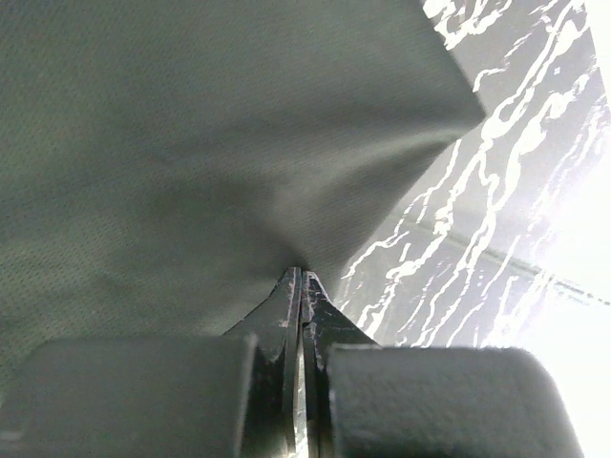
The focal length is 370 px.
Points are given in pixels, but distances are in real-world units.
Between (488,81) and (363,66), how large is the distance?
0.332ft

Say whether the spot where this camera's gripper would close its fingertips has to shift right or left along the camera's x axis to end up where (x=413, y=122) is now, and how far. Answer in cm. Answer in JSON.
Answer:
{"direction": "right", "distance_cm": 4.9}

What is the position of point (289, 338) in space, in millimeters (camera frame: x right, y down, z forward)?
(-4, 24, 83)

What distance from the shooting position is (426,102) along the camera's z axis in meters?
0.166

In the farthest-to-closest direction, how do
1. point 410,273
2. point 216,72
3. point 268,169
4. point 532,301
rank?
point 532,301, point 410,273, point 268,169, point 216,72

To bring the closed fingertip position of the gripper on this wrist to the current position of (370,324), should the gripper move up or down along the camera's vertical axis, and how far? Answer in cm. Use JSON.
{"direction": "down", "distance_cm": 3.7}

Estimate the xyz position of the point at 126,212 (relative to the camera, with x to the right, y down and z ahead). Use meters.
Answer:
(-0.059, -0.007, 0.120)

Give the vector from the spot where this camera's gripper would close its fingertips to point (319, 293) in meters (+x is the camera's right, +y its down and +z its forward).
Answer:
(0.006, 0.000, -0.034)

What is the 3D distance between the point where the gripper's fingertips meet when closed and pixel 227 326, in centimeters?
4.0

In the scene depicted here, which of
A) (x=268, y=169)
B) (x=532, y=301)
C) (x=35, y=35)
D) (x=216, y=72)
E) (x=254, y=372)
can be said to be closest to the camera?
(x=254, y=372)

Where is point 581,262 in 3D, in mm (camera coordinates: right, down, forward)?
(284, 31, 380)

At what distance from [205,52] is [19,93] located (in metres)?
0.051

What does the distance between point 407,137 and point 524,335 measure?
0.982ft

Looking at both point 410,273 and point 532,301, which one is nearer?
point 410,273

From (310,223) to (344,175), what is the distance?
0.025 m

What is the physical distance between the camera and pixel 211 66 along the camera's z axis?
0.379ft

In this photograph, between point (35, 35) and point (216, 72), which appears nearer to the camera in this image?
point (35, 35)

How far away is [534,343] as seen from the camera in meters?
0.387

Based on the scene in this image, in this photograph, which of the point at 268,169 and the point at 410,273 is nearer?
the point at 268,169

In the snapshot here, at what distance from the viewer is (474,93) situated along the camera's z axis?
0.629 ft

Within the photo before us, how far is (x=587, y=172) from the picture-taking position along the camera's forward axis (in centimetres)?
31.3

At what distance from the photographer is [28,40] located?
3.68 inches

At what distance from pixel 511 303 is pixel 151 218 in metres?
0.310

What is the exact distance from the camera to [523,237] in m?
0.292

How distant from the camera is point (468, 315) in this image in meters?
0.287

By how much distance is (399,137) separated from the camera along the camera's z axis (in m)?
0.162
